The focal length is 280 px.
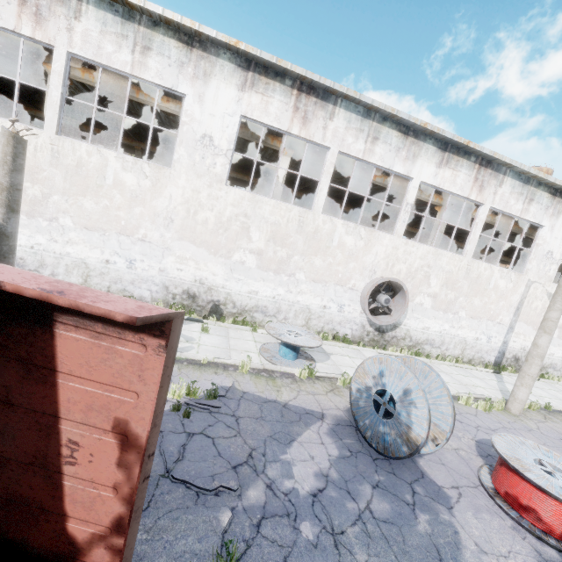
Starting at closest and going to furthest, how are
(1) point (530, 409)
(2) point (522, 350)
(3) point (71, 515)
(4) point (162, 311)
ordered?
(4) point (162, 311)
(3) point (71, 515)
(1) point (530, 409)
(2) point (522, 350)

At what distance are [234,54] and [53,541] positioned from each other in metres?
12.9

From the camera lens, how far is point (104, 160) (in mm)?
9875

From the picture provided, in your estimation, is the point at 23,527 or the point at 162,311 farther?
the point at 23,527

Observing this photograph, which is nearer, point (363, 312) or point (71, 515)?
point (71, 515)

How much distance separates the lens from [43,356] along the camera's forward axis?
96.0 inches

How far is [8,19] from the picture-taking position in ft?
28.3

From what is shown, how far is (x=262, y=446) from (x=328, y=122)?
11.4m

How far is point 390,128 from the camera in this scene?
11.8 m

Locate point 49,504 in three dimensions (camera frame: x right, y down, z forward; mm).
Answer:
(-2176, 2102, 2643)

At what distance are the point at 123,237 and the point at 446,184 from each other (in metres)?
13.9

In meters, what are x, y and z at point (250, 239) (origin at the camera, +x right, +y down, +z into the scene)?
(-1.24, -1.71, 11.49)

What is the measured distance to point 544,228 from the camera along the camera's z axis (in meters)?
14.5

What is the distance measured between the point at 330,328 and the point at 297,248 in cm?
413

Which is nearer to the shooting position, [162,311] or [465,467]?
[162,311]

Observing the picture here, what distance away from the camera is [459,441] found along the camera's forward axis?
7484 millimetres

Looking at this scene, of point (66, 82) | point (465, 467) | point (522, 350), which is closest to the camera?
point (465, 467)

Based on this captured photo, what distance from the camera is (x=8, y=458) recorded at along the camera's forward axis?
2598 millimetres

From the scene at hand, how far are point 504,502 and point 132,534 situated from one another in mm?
6871

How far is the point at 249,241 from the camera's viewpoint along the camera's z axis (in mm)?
11500

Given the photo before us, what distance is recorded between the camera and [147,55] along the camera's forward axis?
954 centimetres

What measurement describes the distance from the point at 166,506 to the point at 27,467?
6.75ft

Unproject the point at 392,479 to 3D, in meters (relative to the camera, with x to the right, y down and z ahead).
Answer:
(2.18, 3.88, 5.51)
